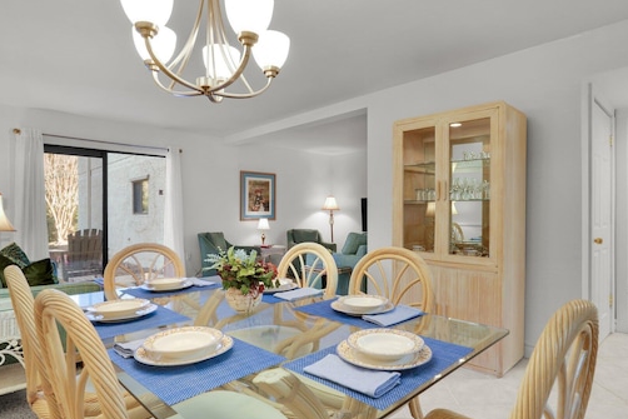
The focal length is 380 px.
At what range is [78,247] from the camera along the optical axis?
5080mm

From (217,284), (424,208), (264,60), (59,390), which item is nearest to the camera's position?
(59,390)

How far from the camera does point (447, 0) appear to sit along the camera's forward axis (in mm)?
2082

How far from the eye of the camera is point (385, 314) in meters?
1.44

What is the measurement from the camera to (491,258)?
245cm

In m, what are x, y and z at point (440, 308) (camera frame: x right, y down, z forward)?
(0.92, 0.71, 2.73)

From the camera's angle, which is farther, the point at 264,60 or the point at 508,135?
the point at 508,135

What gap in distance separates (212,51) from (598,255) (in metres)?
3.09

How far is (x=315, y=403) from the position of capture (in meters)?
0.84

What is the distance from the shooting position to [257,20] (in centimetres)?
137

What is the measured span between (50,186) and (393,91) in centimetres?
422

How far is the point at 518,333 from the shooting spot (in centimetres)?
262

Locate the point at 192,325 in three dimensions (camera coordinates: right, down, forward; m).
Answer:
(-0.42, 0.40, 1.35)

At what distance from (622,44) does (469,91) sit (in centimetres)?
100

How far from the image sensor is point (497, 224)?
2.43 meters

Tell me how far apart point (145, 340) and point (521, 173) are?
2.53 meters

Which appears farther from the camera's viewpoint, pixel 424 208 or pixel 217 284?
pixel 424 208

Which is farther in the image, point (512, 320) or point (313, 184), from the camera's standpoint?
point (313, 184)

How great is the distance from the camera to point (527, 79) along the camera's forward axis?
2692mm

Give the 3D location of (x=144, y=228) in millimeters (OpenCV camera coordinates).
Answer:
(-2592, 285, 6029)

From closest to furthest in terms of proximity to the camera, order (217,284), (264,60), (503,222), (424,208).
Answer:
(264,60) → (217,284) → (503,222) → (424,208)

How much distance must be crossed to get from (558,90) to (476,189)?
2.90ft

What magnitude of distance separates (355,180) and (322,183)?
669 millimetres
